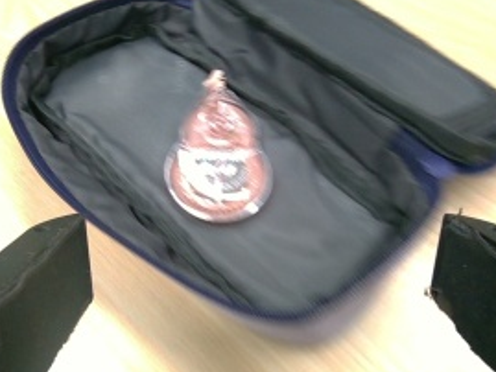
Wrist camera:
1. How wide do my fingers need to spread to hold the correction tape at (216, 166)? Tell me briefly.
Close to 57 millimeters.
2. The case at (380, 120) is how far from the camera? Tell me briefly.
Approximately 194 millimeters.
